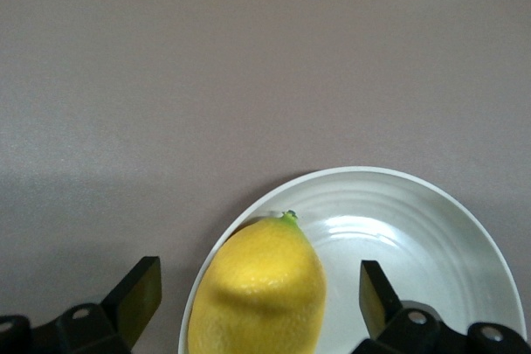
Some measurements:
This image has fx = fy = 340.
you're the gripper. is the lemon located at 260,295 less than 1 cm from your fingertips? no
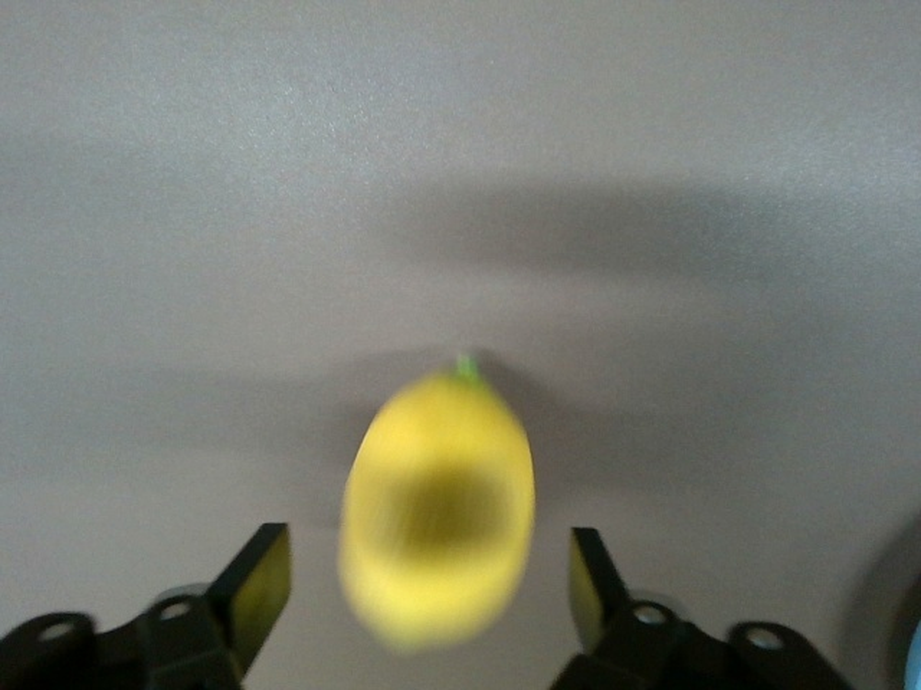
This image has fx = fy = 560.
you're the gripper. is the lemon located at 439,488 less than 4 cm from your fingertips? yes
